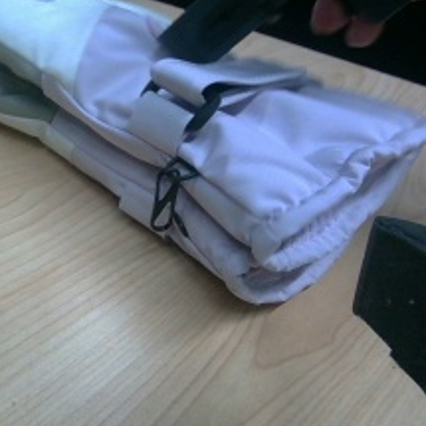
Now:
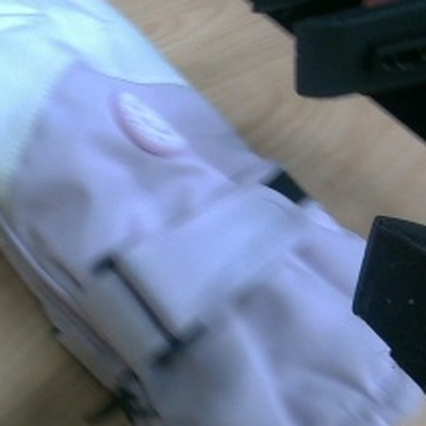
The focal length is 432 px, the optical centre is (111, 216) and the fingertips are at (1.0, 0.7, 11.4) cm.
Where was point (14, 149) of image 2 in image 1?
[80, 49]
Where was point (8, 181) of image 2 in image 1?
[76, 67]
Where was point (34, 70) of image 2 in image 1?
[89, 10]
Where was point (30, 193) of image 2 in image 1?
[93, 72]
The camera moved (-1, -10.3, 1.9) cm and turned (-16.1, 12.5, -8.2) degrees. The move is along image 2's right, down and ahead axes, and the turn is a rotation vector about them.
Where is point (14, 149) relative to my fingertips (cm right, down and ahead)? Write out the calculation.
In image 1: (80, 49)
Lens distortion: small
Without the rotation = (80, 49) rotated by (16.1, -12.5, 8.2) degrees = (7, -134)
Parallax in y = -134 - 149 = -283 px
Pixels from centre = -134 - 216 = -350 px
Depth = (focal length * move down - pixels from centre * move ahead) / parallax = (432 * (-10.3) - (-350) * 1.9) / (-283) = (-4449.6 - (-665)) / (-283) = -3784.6 / (-283) = 13.4 cm
Right of the camera = (x - centre x) * depth / focal length = (14 - 111) * 13.4 / 432 = -3.0 cm
Down from the camera = (y - centre y) * depth / focal length = (149 - 216) * 13.4 / 432 = -2.1 cm
Offset = (right, down, depth) - fingertips = (-3.0, -2.1, 13.4) - (1.0, 0.7, 11.4) = (-4.0, -2.8, 2.0) cm
Would the fingertips close on that exact spot? no
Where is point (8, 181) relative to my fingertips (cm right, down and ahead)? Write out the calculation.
In image 1: (76, 67)
Lens distortion: small
Without the rotation = (76, 67) rotated by (16.1, -12.5, 8.2) degrees = (0, -110)
Parallax in y = -110 - 181 = -291 px
Pixels from centre = -110 - 216 = -326 px
Depth = (focal length * move down - pixels from centre * move ahead) / parallax = (432 * (-10.3) - (-326) * 1.9) / (-291) = (-4449.6 - (-619.4)) / (-291) = -3830.2 / (-291) = 13.2 cm
Right of the camera = (x - centre x) * depth / focal length = (8 - 111) * 13.2 / 432 = -3.1 cm
Down from the camera = (y - centre y) * depth / focal length = (181 - 216) * 13.2 / 432 = -1.1 cm
Offset = (right, down, depth) - fingertips = (-3.1, -1.1, 13.2) - (1.0, 0.7, 11.4) = (-4.1, -1.8, 1.8) cm
Would the fingertips close on that exact spot? no
